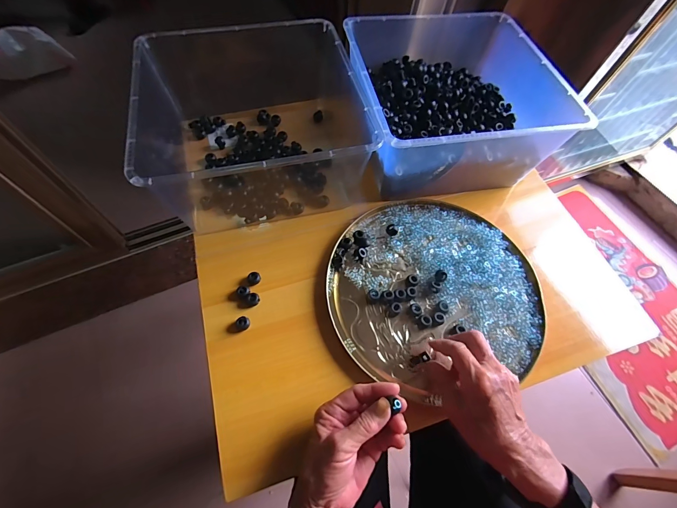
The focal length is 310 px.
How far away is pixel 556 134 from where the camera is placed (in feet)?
1.474

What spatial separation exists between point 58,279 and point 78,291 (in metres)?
0.061

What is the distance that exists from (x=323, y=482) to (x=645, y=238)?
1.478 metres

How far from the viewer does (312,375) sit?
39.3cm

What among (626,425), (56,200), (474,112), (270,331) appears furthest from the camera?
(626,425)

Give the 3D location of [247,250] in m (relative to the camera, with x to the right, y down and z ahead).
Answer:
(-0.133, -0.005, 0.458)

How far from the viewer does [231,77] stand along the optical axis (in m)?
0.936

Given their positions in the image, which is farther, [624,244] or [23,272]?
[624,244]

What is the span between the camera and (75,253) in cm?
88.0

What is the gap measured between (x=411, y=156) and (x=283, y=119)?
280 millimetres

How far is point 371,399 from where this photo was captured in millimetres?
325

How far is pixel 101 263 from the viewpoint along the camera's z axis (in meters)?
0.929

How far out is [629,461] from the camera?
824mm

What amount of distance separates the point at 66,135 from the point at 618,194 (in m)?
2.344

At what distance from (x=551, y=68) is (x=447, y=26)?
0.230m

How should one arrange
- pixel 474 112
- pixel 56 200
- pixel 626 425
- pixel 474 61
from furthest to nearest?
pixel 626 425 → pixel 56 200 → pixel 474 61 → pixel 474 112

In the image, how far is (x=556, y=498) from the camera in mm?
278

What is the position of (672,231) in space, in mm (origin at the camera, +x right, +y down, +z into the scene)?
(1215, -81, 1139)

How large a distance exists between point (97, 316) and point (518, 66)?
118.9 centimetres

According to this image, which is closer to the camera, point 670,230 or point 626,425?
point 626,425

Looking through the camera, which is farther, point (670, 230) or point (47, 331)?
point (670, 230)

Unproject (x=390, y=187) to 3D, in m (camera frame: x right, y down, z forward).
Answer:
(0.081, -0.103, 0.490)

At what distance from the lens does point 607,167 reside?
122.7 cm
